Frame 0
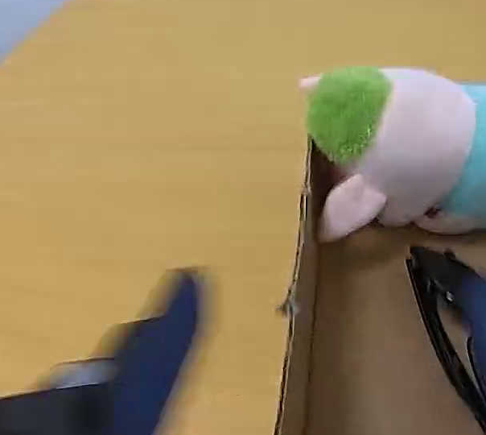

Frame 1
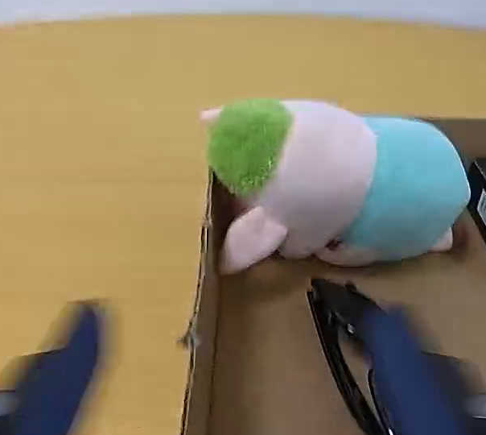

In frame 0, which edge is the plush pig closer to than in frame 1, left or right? right
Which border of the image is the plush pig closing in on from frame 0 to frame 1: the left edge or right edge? left edge
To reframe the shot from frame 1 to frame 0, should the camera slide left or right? left
